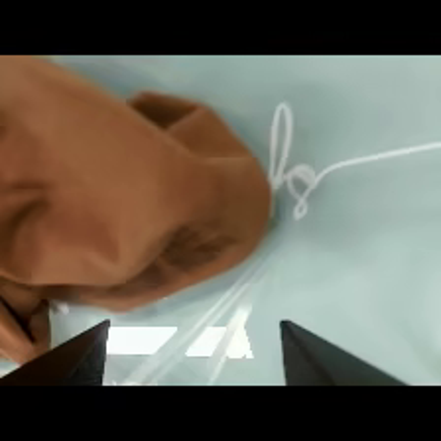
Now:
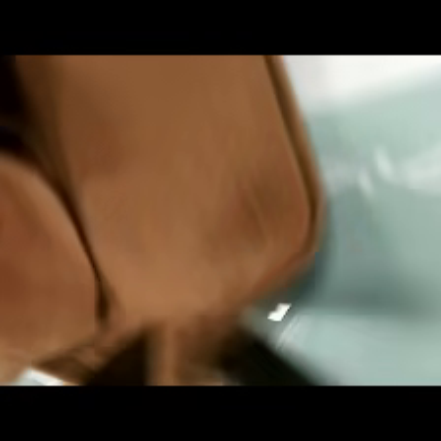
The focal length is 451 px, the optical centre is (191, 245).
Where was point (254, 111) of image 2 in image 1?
out of view
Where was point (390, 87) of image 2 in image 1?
out of view
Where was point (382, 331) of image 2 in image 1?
out of view
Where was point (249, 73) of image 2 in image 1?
out of view
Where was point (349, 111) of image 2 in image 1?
out of view
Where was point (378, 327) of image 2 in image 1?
out of view
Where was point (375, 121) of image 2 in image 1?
out of view
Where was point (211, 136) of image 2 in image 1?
out of view
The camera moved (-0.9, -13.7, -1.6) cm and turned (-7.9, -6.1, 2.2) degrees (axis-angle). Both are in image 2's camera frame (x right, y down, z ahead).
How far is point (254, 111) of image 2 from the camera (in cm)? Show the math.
Match in image 1: out of view, so can't triangulate
Estimated depth ≈ 12.9 cm
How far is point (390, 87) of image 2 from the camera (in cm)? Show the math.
Match in image 1: out of view, so can't triangulate
Estimated depth ≈ 11.2 cm
